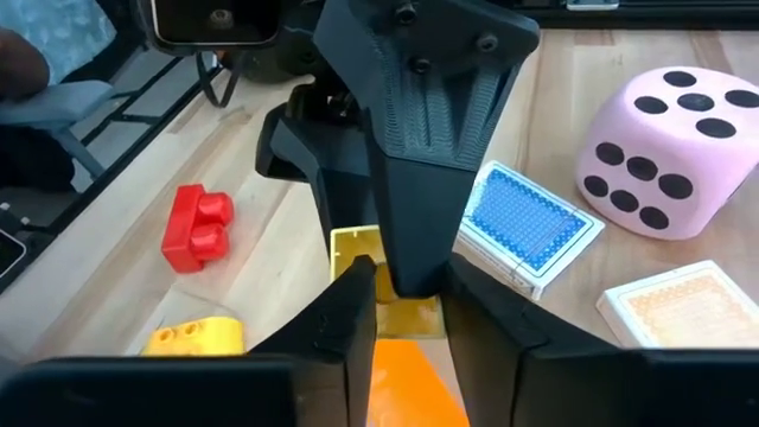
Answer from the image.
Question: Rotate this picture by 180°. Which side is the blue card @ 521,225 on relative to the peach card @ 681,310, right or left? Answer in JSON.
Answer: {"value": "right"}

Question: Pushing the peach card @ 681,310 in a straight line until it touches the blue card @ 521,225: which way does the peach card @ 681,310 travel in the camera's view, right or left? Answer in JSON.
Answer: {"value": "left"}

